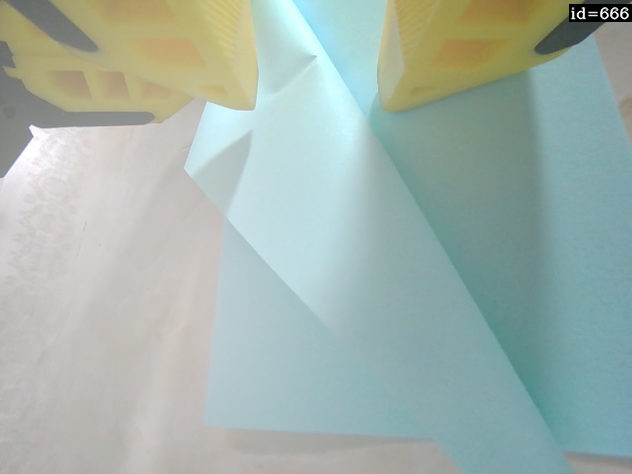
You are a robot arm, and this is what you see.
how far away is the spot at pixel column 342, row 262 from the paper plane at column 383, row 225 11 millimeters or so.
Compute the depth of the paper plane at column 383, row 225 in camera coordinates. Around 78 millimeters.
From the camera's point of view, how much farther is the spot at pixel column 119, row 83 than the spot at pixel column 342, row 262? Just about 46 millimeters.
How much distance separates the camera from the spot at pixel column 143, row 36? Approximately 60 millimeters.
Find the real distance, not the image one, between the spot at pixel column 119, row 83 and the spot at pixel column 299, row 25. It's about 62 millimeters.
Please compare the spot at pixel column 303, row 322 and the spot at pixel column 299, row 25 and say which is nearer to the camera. The spot at pixel column 303, row 322 is closer to the camera.
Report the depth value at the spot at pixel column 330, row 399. It's 85 millimeters away.
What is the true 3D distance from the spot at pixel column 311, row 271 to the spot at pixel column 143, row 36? 52 millimeters
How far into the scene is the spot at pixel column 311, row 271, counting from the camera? Close to 83 millimeters.
